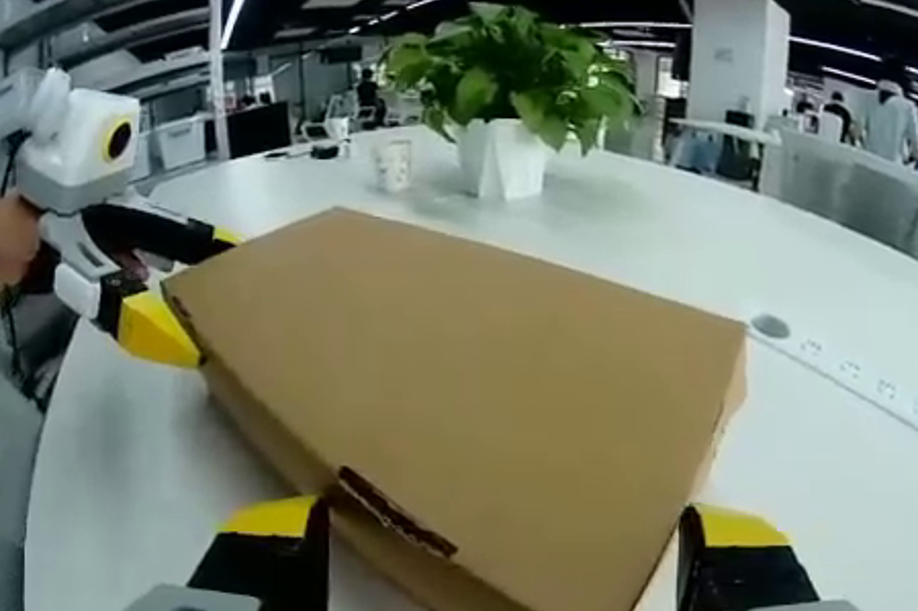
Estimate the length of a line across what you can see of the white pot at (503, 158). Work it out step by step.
Physical size ≈ 13.4 cm
Edge pixels: (460, 162), (546, 157)
Size in pixels = √((546 − 460)² + (162 − 157)²) = 86 px
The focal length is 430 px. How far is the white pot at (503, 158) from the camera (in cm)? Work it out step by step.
Depth = focal length × physical size ÷ size in pixels = 430 × 13.4 ÷ 86 = 67.0 cm
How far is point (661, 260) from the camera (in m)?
0.464
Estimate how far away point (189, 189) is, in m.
0.899
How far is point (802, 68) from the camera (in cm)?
447.1
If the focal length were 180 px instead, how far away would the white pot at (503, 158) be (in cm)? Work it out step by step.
Depth = focal length × physical size ÷ size in pixels = 180 × 13.4 ÷ 86 = 28.0 cm
